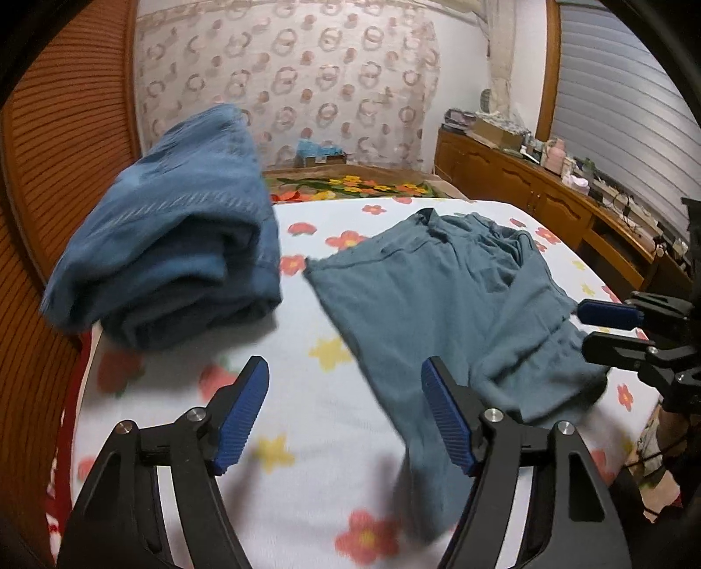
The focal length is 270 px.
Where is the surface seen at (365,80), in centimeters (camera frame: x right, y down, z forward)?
(15.7, -159.3, 155.5)

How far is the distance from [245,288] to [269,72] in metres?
2.009

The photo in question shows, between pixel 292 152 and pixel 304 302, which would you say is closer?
pixel 304 302

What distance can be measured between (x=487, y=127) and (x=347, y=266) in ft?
6.425

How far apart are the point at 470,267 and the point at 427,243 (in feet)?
0.186

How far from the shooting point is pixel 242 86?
4.555ft

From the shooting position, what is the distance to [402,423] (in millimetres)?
152

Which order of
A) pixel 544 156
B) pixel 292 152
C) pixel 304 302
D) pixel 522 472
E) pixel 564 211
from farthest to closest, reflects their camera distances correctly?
1. pixel 292 152
2. pixel 544 156
3. pixel 564 211
4. pixel 304 302
5. pixel 522 472

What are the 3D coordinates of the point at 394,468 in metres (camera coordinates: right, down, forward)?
(0.029, 0.101, 0.132)

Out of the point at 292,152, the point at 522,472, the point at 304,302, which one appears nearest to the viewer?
the point at 522,472

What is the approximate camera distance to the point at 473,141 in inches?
62.51

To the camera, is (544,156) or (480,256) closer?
(480,256)

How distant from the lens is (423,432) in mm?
143

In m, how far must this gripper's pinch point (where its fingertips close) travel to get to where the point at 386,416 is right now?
0.058

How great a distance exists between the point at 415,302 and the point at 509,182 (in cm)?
167.8

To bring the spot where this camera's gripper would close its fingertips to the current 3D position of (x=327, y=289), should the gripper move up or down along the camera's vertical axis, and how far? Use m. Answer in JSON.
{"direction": "up", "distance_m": 0.039}

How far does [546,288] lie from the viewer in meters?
0.234

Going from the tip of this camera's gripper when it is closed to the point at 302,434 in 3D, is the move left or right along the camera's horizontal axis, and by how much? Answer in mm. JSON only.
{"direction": "left", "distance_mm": 25}

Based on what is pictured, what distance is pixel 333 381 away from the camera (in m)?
0.176

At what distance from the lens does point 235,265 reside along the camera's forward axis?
6.96 inches

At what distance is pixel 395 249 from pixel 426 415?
18.0 centimetres

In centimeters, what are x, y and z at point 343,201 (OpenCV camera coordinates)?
(-0.1, -13.8, 39.1)

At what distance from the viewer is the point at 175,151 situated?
218 mm

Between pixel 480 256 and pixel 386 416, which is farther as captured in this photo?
pixel 480 256

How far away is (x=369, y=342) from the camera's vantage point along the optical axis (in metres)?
0.197

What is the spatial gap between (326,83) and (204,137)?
1905mm

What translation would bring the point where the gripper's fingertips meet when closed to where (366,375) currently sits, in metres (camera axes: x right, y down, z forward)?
(0.015, 0.020, 0.049)
